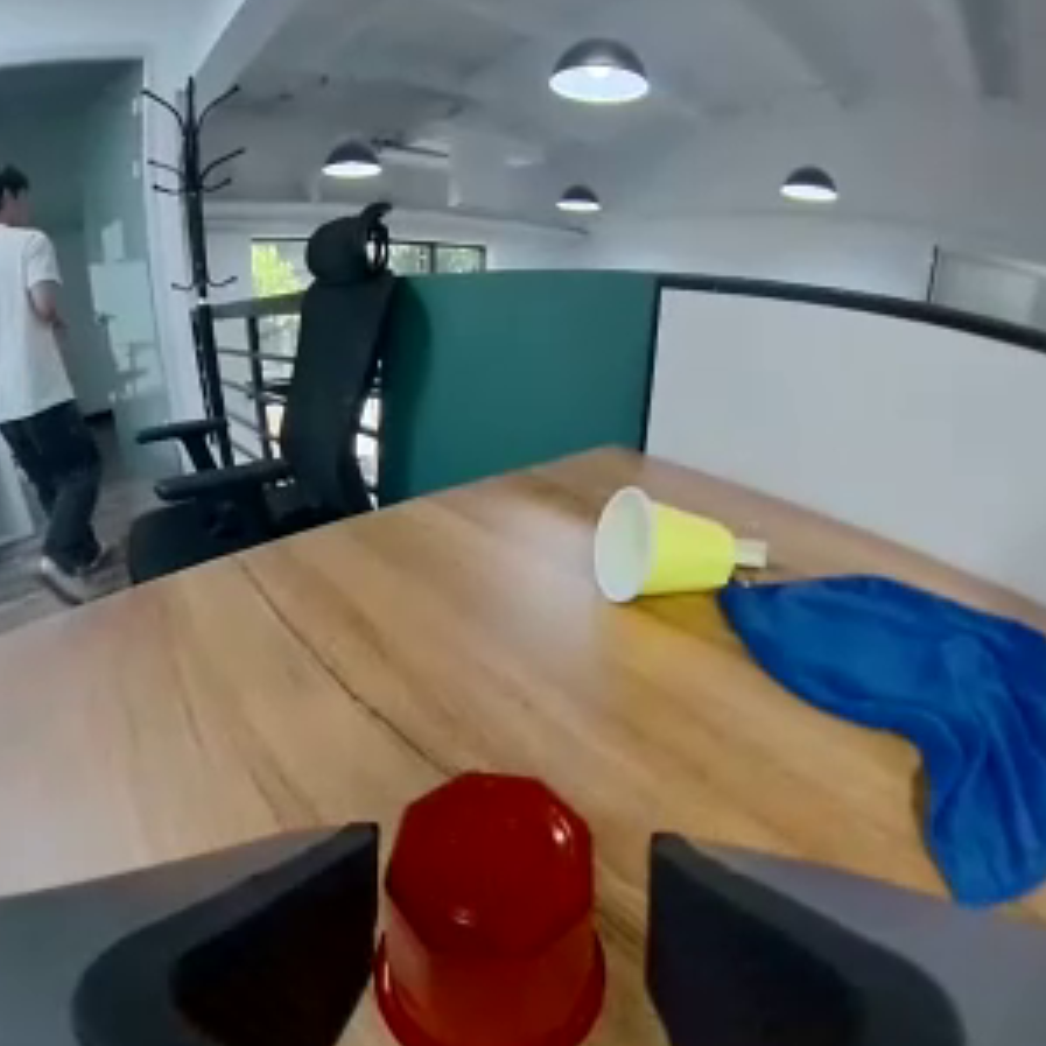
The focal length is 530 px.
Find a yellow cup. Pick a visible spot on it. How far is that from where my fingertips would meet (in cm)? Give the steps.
Where the fingertips would meet: pixel (477, 836), depth ≈ 10.7 cm
Yellow cup: pixel (676, 550), depth ≈ 31.5 cm
Forward = object depth − fingertip depth = 31.5 − 10.7 = 20.8 cm
Right of the fingertips ≈ 10.9 cm
Down from the fingertips ≈ -7.5 cm
Total distance = √(forward² + right² + down²) = √(20.8² + 10.9² + (-7.5)²) = 24.7 cm
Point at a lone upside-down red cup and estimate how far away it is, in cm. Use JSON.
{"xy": [495, 893], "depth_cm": 10.0}
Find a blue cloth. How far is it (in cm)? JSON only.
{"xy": [949, 697], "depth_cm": 23.5}
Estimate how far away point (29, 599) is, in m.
1.700
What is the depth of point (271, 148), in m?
3.738
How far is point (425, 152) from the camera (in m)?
4.295
